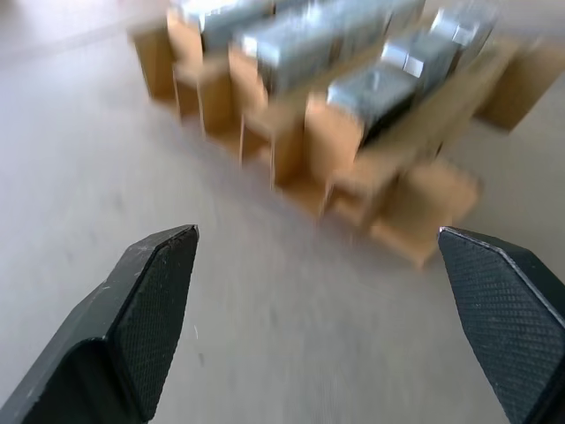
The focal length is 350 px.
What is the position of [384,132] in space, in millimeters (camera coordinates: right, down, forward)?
(41, -32, 140)

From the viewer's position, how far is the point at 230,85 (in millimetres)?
164

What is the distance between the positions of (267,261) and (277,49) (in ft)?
0.279

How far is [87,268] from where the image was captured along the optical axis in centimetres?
12.6

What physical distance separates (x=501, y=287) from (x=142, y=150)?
6.12 inches

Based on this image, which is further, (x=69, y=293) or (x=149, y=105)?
(x=149, y=105)

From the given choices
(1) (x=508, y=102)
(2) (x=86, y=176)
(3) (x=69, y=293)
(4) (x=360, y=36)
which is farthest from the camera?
(1) (x=508, y=102)

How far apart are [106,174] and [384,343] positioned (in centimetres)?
13.5

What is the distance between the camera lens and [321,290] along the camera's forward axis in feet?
0.430

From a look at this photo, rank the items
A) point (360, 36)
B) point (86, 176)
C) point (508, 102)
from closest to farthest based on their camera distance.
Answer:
1. point (86, 176)
2. point (360, 36)
3. point (508, 102)

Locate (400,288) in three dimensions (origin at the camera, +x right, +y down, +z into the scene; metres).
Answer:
(0.046, 0.029, 0.135)

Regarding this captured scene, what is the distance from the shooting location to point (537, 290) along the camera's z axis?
0.063 metres

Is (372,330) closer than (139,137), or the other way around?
(372,330)

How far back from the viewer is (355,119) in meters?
0.123

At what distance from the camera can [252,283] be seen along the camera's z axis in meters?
0.129

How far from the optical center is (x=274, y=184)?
0.148m

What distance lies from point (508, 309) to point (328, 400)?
0.204 feet

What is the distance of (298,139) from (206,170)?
0.162 feet

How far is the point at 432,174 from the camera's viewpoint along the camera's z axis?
123 mm

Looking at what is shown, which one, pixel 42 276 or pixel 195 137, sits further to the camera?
pixel 195 137

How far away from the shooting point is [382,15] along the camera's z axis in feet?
0.605

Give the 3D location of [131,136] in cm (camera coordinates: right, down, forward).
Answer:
(-7.5, -3.8, 17.3)

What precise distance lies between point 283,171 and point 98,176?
0.083 meters
